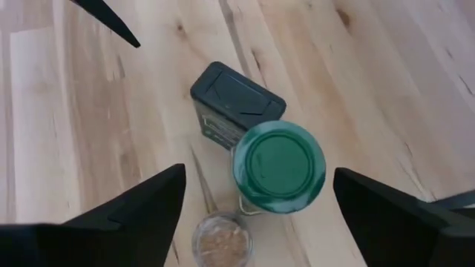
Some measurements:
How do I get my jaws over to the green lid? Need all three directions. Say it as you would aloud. Right one centimetre, then up zero centimetres, then forward one centimetre
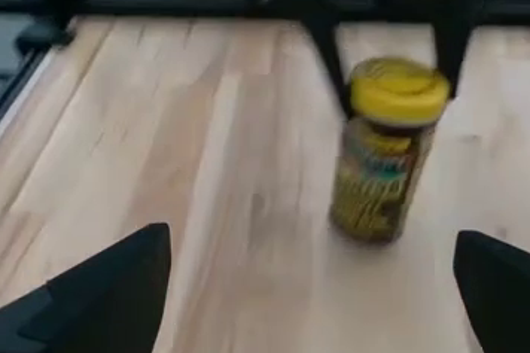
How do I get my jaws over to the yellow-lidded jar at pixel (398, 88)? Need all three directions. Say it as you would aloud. Right five centimetres, then up one centimetre, then forward fourteen centimetres
